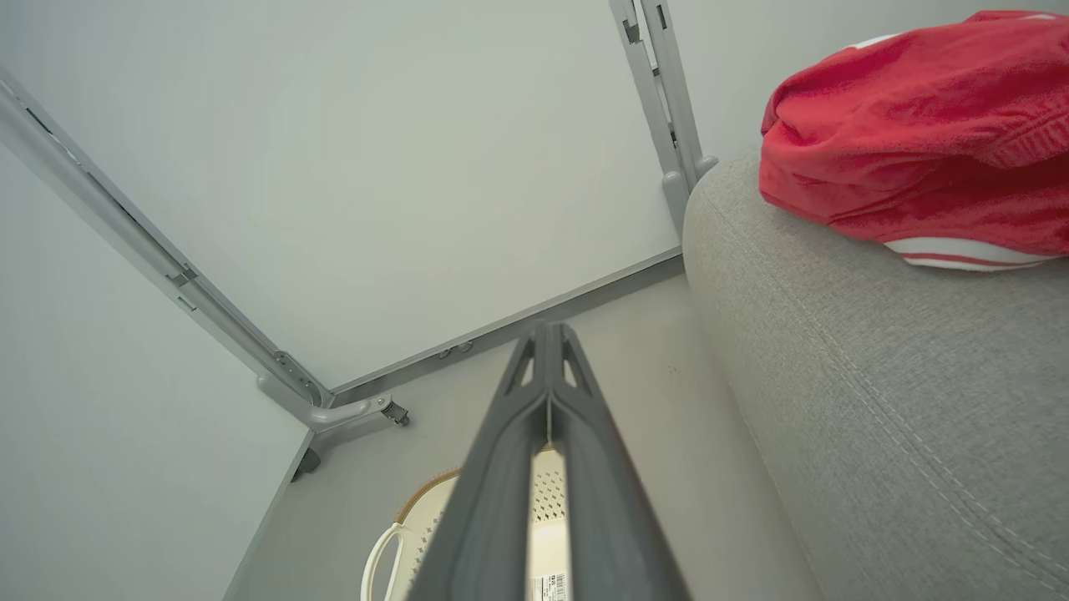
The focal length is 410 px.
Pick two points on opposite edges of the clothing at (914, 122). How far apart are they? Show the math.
Physical span ~ 12.8 cm
Edge pixels: (914, 31), (914, 264)
Apparent span = 264 - 31 = 233 px
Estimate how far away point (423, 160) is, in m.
0.752
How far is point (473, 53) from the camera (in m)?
0.662
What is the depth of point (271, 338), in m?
0.961
